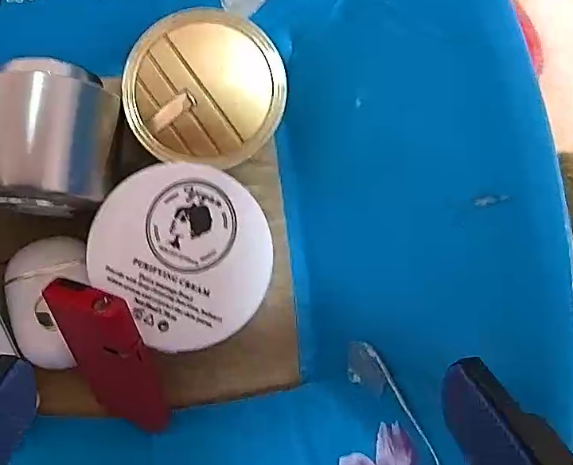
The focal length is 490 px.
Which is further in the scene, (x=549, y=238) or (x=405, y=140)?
(x=405, y=140)

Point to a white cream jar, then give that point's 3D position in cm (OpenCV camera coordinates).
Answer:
[181,255], at (-3.6, 0.8, 16.5)

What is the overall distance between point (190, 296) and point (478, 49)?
0.395ft

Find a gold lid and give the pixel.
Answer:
(206, 94)

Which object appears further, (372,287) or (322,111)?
(322,111)

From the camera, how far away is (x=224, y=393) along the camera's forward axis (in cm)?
19.5

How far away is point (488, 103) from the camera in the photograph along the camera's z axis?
0.13 metres

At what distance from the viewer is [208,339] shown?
16.1 cm

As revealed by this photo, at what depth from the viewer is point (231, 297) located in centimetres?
16.4

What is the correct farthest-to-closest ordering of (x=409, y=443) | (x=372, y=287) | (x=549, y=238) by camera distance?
(x=372, y=287) > (x=409, y=443) > (x=549, y=238)

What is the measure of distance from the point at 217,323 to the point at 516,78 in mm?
120

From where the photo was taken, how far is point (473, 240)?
13.3 cm

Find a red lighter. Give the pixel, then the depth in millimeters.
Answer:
(105, 356), 154 millimeters

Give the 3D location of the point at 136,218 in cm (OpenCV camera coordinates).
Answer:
(-5.2, -0.5, 16.6)

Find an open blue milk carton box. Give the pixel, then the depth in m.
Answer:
(432, 173), 0.147 m

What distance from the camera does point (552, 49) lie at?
0.24 metres

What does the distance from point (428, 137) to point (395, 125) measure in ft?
0.05

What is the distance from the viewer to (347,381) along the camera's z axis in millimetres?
178

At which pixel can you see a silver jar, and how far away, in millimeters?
(34, 141), 146 millimeters

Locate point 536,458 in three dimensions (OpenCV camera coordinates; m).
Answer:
(0.047, 0.041, 0.076)

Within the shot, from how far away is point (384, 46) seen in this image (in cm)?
16.0

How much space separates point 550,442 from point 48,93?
172 millimetres
